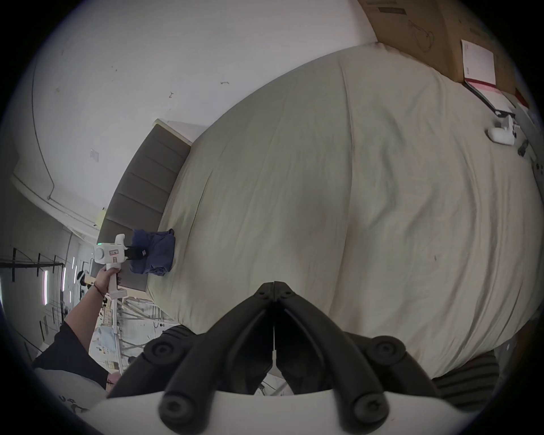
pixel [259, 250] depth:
297 mm.
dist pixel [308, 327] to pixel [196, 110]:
1284 mm.
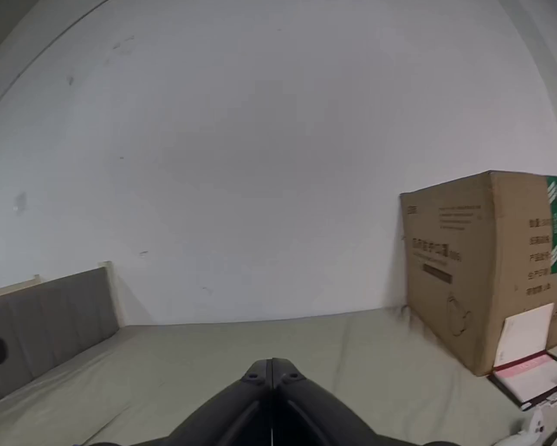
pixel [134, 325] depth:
1116 mm.
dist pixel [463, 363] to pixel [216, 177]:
1165 mm.
